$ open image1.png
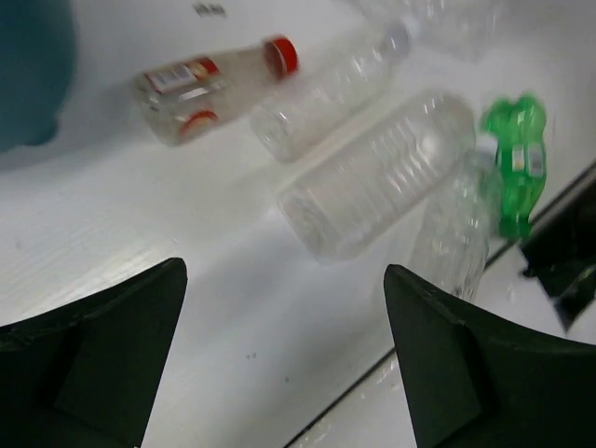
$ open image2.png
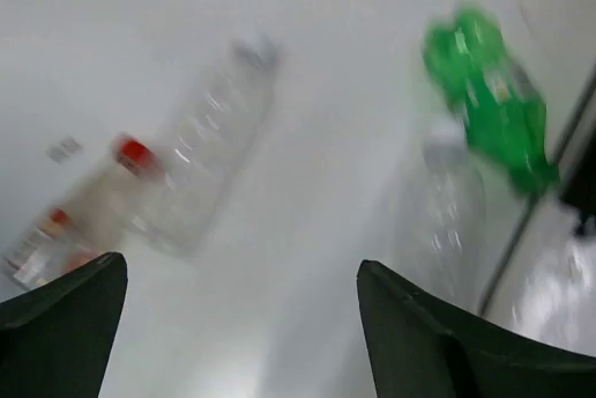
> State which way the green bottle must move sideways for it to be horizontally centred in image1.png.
left
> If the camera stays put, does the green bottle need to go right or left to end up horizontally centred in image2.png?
left
